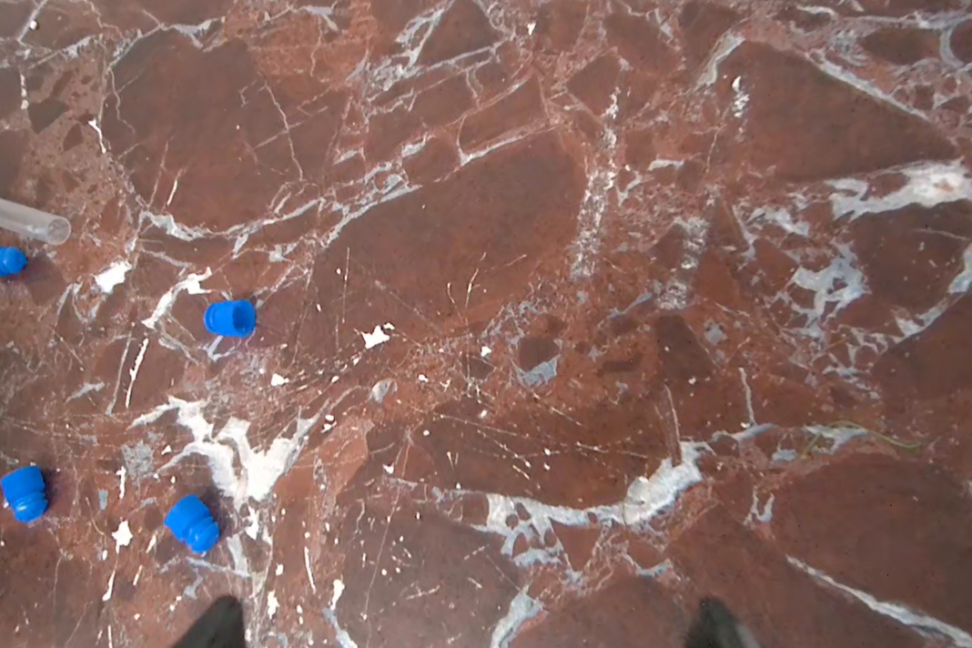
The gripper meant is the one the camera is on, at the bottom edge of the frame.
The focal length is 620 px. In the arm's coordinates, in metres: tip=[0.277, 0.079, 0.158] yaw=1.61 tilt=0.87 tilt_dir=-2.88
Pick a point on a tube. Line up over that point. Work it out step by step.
Tube: at (40, 226)
Going straight down, the gripper lands at: (565, 572)
Gap right in the picture ~ -0.280 m
Gap up in the picture ~ 0.160 m
Picture right, in the arm's axes = (cos(yaw), sin(yaw)) = (cos(1.61), sin(1.61)) = (-0.039, 0.999)
Picture up, in the arm's axes = (-sin(yaw), cos(yaw)) = (-0.999, -0.039)
Move = gap right * picture right + gap up * picture up = -0.280 * (-0.039, 0.999) + 0.160 * (-0.999, -0.039) = (-0.149, -0.286) m
Goal = tip + move = (0.277, 0.079) + (-0.149, -0.286) = (0.128, -0.207) m
Distance to move = sqrt((-0.149)**2 + (-0.286)**2) = 0.322 m
Already lined up (within 0.02 m)? 0.322 >= 0.02, so no
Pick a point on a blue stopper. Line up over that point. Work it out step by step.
Blue stopper: at (192, 525)
Going straight down, the gripper lands at: (565, 572)
Gap right in the picture ~ -0.156 m
Gap up in the picture ~ 0.015 m
Picture right, in the arm's axes = (cos(yaw), sin(yaw)) = (cos(1.61), sin(1.61)) = (-0.039, 0.999)
Picture up, in the arm's axes = (-sin(yaw), cos(yaw)) = (-0.999, -0.039)
Move = gap right * picture right + gap up * picture up = -0.156 * (-0.039, 0.999) + 0.015 * (-0.999, -0.039) = (-0.009, -0.156) m
Goal = tip + move = (0.277, 0.079) + (-0.009, -0.156) = (0.268, -0.077) m
Distance to move = sqrt((-0.009)**2 + (-0.156)**2) = 0.156 m
Already lined up (within 0.02 m)? 0.156 >= 0.02, so no
